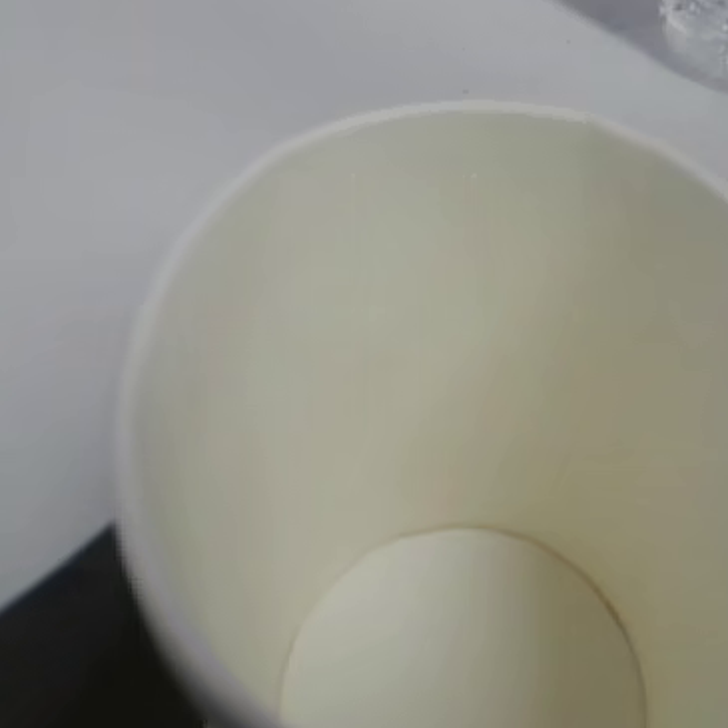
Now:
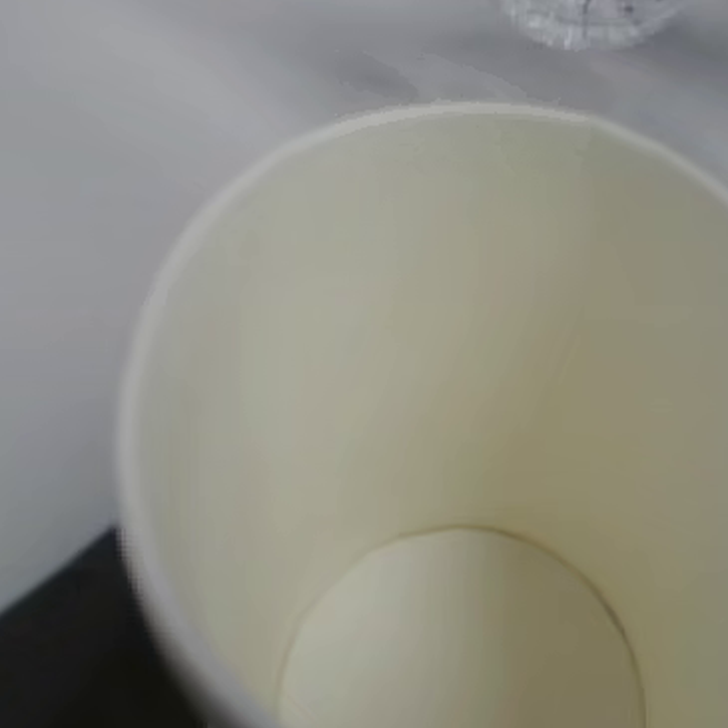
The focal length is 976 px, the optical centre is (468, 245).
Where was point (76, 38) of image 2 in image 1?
out of view
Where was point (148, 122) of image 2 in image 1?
[299, 43]
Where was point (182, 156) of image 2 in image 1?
[330, 75]
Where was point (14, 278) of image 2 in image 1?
[163, 164]
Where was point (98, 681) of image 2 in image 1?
on the gripper
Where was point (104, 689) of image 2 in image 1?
on the gripper
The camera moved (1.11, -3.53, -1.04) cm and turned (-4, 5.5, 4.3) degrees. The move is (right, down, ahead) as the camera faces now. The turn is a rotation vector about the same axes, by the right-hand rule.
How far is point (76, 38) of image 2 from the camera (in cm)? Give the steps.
In image 1: out of view, so can't triangulate
Estimated depth ≈ 28.7 cm
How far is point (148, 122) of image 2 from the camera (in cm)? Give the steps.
In image 1: (299, 43)
Lens distortion: small
Corrected for the turn = (299, 43) rotated by (4, -5.5, -4.3) degrees = (179, -17)
Shift in y = -17 − 122 = -139 px
Pixels from centre = -17 − 245 = -262 px
Depth = (focal length × move down − pixels from centre × move ahead) / shift = (976 × (-3.53) − (-262) × (-1.04)) / (-139) = (-3445.28 − 272.48) / (-139) = -3717.76 / (-139) = 26.7 cm
